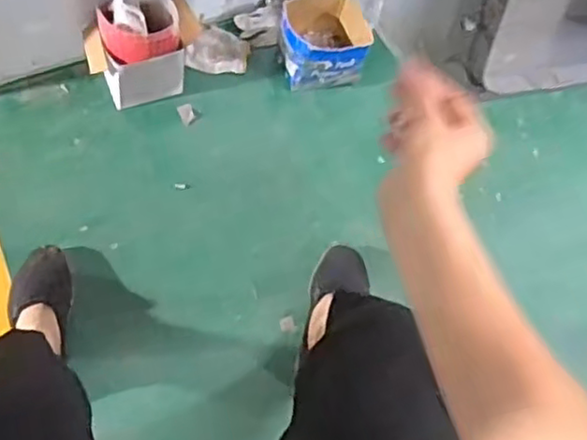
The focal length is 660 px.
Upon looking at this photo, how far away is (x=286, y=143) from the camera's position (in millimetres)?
1186

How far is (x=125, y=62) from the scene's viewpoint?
1089 millimetres

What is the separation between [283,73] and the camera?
50.09 inches

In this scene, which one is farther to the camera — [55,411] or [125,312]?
[125,312]

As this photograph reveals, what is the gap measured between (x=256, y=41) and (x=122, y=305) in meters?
0.607

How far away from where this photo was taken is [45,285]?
37.26 inches

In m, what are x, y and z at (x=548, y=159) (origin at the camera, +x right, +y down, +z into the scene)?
(0.471, -0.118, 1.301)

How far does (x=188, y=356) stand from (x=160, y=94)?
472mm

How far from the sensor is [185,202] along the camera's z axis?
3.587ft

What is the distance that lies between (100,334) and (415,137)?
0.638m

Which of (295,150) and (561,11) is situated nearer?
(561,11)

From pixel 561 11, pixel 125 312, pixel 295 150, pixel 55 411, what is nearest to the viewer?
pixel 55 411

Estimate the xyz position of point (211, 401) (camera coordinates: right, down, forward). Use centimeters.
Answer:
(-11.8, 24.8, 93.7)

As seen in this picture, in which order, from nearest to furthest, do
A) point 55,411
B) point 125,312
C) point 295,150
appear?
point 55,411
point 125,312
point 295,150

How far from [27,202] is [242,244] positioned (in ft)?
1.168

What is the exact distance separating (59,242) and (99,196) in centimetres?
10.2

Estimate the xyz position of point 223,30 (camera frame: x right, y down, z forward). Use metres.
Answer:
(-0.140, -0.370, 1.260)

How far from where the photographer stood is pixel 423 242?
1.411 feet

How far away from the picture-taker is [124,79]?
111.2cm

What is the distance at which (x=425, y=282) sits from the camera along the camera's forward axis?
429 mm

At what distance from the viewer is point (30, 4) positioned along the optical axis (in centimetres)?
101.6

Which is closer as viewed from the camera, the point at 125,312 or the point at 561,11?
the point at 561,11
